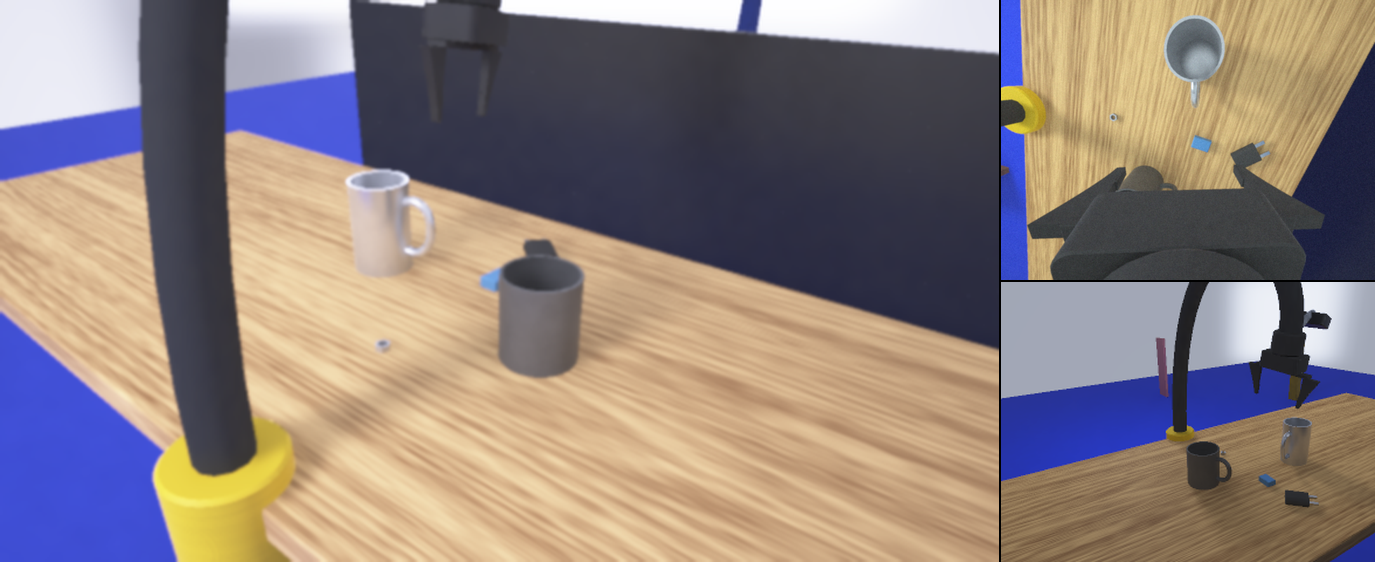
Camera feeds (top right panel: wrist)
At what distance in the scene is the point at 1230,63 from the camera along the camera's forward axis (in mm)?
301

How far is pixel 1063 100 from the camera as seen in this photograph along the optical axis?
351mm

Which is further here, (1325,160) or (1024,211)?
(1024,211)

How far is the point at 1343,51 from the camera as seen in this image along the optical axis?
279 millimetres

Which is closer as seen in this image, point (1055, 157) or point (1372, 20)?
point (1372, 20)

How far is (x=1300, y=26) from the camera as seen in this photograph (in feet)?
0.904

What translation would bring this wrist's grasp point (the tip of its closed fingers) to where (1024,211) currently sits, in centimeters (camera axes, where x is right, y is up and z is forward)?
(-122.6, -51.3, 124.1)

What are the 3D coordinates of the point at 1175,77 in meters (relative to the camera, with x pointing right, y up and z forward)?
(-0.022, 0.107, 0.316)

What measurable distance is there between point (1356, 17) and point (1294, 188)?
0.937 ft

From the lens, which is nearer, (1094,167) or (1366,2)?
(1366,2)

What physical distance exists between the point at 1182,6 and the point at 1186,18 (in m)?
0.115

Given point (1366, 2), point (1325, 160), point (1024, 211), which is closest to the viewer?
point (1366, 2)

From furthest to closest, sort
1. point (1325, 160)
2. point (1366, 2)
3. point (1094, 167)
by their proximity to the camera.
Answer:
point (1325, 160) → point (1094, 167) → point (1366, 2)

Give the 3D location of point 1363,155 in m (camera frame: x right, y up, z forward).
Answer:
(0.547, -0.049, 0.579)

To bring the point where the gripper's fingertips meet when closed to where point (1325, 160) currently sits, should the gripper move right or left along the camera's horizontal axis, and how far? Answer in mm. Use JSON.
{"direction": "right", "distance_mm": 547}

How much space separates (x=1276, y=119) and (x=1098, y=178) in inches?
14.56

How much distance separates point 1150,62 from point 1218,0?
139mm

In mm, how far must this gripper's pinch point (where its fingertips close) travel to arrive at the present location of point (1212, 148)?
193

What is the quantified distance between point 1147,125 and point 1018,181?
1.526m

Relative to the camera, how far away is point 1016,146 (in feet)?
4.049

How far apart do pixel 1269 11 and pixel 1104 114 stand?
32.1 centimetres

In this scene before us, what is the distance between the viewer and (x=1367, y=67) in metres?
0.661

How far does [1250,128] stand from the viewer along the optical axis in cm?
32.9

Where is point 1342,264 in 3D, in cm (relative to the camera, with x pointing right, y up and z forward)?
(45.5, -36.8, 54.8)

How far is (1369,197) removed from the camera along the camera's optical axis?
52.7 cm

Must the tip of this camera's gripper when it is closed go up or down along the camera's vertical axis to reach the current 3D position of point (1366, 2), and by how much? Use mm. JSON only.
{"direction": "up", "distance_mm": 218}

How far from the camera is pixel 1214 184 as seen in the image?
1.217ft
